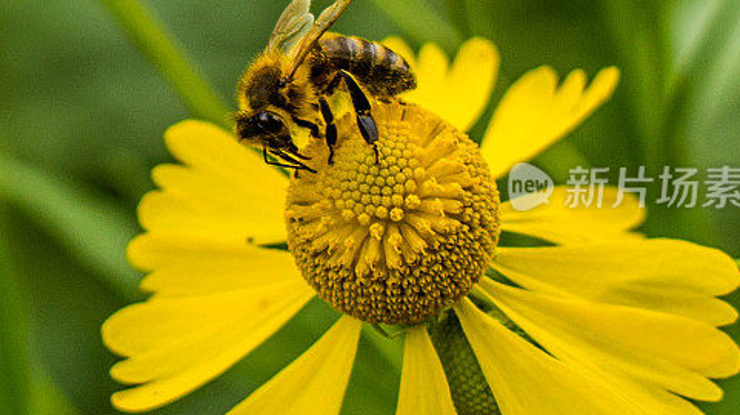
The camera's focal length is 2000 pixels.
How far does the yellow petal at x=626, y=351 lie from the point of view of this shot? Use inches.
I'd say 5.3 inches.
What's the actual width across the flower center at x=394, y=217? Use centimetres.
That'd be about 1.5 centimetres.
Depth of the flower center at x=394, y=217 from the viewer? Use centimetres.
Maybe 13.9 centimetres.
